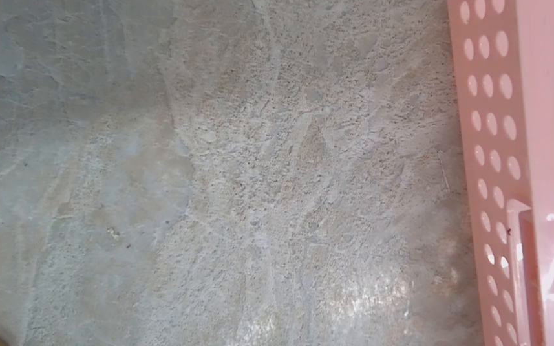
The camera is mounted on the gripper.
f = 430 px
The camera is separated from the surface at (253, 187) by 8 in.
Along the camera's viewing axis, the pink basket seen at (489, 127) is 7 in out.
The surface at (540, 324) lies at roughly 5 in from the camera.
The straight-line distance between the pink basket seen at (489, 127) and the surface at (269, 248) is 4 in.
